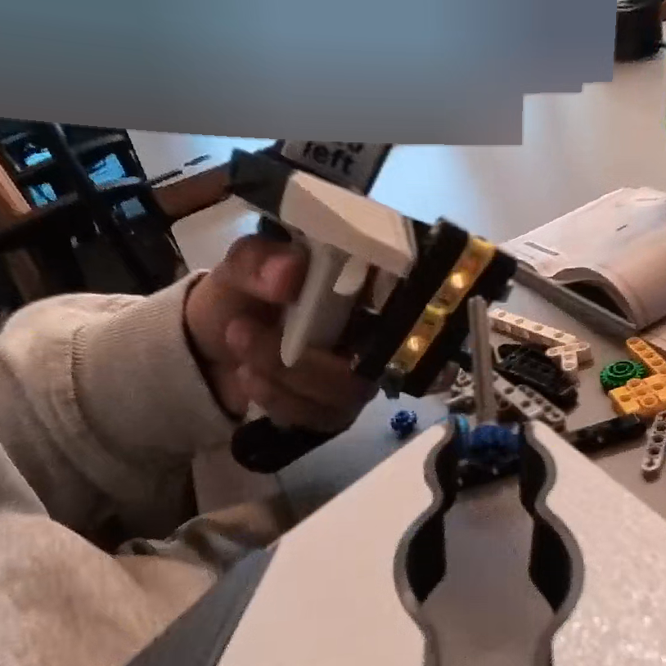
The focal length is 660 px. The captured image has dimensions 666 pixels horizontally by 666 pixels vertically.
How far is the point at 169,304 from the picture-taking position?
330mm

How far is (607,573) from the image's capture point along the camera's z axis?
0.079m

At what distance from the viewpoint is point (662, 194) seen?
457 millimetres

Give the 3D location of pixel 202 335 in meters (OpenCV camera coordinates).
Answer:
(-0.050, 0.005, 0.313)

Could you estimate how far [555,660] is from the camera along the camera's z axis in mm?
67

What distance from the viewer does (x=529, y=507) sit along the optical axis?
11.7 cm

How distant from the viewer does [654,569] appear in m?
0.078

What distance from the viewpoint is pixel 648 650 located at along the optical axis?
66mm

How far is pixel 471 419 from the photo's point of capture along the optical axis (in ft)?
1.041

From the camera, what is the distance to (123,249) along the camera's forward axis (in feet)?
3.317
